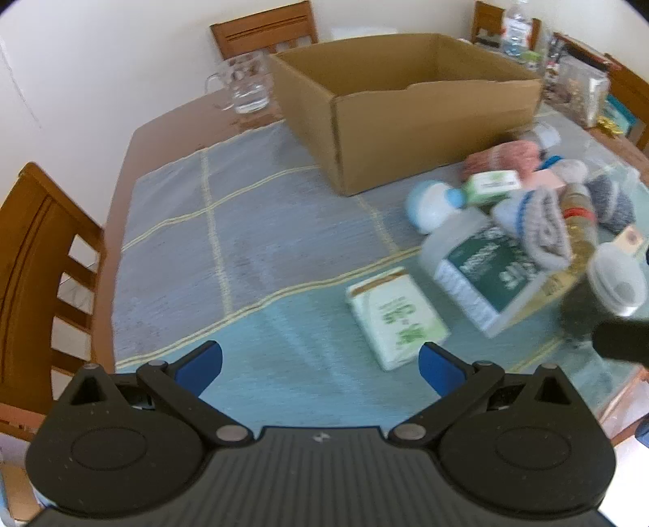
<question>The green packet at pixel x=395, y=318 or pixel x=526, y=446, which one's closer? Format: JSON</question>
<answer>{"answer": "pixel x=526, y=446"}</answer>
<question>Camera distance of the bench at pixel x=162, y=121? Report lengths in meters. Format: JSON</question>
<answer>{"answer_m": 0.509}</answer>
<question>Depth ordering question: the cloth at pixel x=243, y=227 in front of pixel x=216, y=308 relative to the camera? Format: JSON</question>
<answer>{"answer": false}</answer>
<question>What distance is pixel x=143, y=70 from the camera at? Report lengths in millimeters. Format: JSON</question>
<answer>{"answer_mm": 759}</answer>
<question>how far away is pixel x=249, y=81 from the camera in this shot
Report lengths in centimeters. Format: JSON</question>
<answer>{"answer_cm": 40.5}</answer>
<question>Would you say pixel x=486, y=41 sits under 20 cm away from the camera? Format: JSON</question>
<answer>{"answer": false}</answer>
